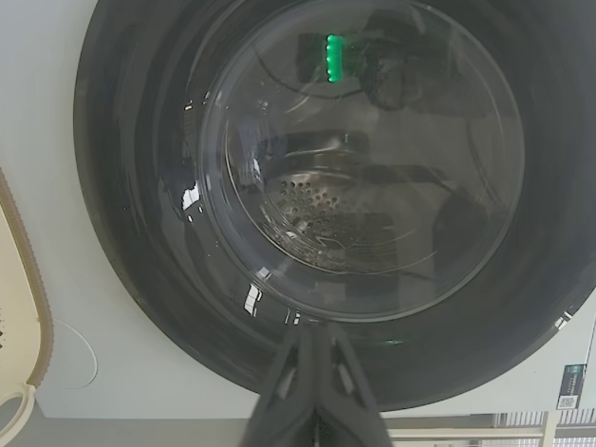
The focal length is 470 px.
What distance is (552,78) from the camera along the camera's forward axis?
1.099ft

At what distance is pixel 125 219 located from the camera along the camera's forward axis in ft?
1.34

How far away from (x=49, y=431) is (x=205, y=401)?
9.89 inches

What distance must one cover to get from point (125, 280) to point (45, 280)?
0.424ft

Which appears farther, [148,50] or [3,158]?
[3,158]

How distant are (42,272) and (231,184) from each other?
0.23 m

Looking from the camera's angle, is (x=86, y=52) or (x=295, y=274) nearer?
(x=86, y=52)

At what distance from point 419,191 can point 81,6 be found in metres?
0.32

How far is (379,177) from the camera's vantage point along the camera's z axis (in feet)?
1.35

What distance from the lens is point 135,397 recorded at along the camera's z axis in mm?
540

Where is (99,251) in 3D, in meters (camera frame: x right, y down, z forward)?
(-0.198, 0.029, 0.470)

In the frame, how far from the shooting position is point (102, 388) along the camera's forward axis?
542 mm

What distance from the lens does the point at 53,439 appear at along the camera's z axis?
616 millimetres

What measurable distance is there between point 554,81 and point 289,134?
8.42 inches

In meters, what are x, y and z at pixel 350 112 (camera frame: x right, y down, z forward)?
(0.046, -0.094, 0.397)

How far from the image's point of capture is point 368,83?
386 mm

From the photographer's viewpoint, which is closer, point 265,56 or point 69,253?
point 265,56

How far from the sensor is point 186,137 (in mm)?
399

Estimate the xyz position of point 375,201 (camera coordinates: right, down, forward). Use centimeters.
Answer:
(7.2, -1.9, 42.0)

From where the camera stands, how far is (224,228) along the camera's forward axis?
0.44 meters

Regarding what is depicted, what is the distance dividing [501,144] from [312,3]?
19.3cm
